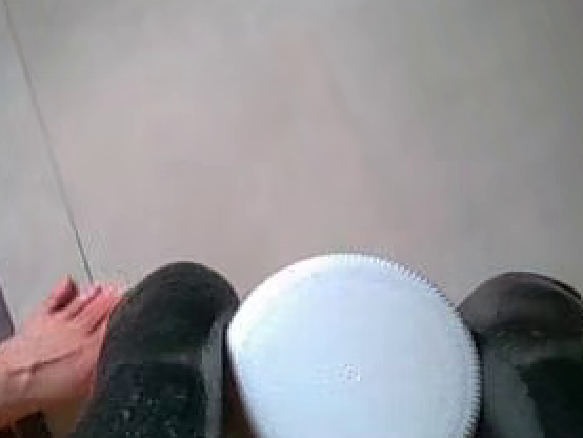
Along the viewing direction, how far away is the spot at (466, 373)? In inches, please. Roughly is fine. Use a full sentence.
From the viewpoint of this photo, the spot at (466, 373) is 3 inches away.
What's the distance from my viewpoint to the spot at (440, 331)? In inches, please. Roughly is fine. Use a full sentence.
The camera sees the spot at (440, 331) at a depth of 3 inches.
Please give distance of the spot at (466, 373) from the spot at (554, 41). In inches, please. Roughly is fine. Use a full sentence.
A straight line from the spot at (466, 373) to the spot at (554, 41) would be 24 inches long.
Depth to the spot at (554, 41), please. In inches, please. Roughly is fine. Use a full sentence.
The distance between the lens and the spot at (554, 41) is 25 inches.
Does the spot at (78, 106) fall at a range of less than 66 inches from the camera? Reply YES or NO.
YES
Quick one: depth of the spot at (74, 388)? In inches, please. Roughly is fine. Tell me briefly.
The depth of the spot at (74, 388) is 25 inches.
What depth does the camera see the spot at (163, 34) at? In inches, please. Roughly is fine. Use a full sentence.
From the viewpoint of this photo, the spot at (163, 34) is 28 inches away.
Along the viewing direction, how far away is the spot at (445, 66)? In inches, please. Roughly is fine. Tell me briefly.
The spot at (445, 66) sits 26 inches from the camera.
